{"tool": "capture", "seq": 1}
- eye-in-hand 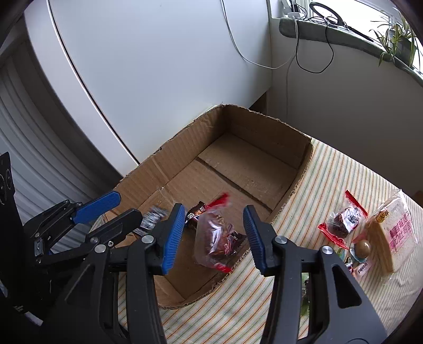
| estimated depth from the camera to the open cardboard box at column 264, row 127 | 23.4 centimetres |
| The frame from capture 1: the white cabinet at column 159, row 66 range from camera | 23.7 centimetres |
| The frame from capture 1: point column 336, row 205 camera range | 18.2 centimetres |
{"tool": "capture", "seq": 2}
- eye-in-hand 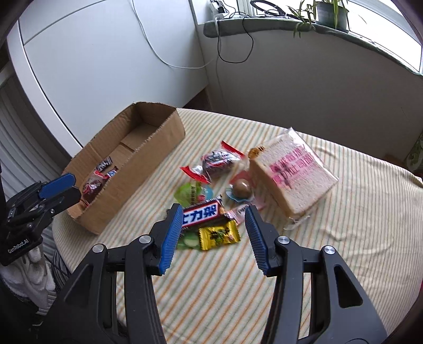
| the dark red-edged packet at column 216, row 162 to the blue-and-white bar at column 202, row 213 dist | 7.4 centimetres |
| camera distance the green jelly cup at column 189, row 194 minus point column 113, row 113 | -18.0 centimetres |
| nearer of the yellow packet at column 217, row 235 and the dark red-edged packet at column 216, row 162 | the yellow packet |
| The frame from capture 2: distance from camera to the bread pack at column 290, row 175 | 18.4 centimetres |
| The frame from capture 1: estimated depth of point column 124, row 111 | 22.8 centimetres |
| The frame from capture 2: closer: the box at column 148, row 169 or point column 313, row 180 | point column 313, row 180 |
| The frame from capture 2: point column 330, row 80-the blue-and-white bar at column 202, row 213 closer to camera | the blue-and-white bar at column 202, row 213 |
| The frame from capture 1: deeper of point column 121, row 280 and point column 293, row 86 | point column 293, row 86 |
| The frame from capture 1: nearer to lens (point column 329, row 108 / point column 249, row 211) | point column 249, row 211 |
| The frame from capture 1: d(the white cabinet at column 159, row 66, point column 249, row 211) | 27.2 centimetres |
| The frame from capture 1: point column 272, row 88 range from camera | 61.7 centimetres |
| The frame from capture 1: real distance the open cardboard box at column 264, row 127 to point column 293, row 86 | 47.0 centimetres |
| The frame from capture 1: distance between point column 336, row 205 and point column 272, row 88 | 59.3 centimetres |
